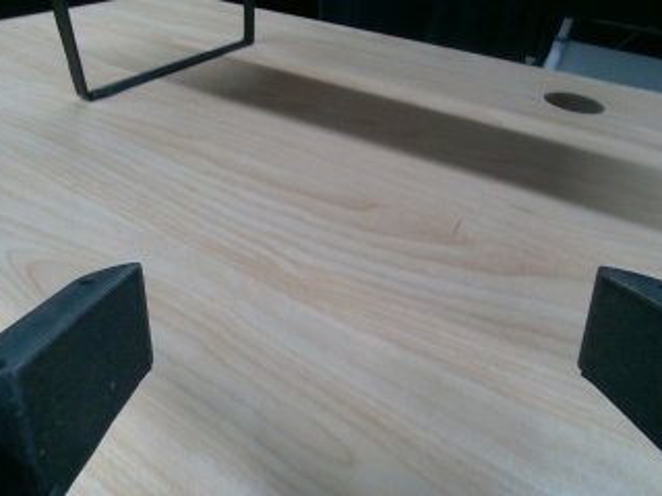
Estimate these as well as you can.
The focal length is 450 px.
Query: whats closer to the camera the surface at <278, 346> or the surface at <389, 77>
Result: The surface at <278, 346>, by the look of it.
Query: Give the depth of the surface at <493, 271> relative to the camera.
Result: About 14.9 cm.
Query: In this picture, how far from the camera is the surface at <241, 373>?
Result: Looks like 11.0 cm.
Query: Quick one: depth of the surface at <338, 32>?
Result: It's 36.5 cm away.
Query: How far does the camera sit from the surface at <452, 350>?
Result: It's roughly 12.2 cm from the lens.
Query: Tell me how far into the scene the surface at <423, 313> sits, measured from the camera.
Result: The surface at <423, 313> sits about 13.2 cm away.
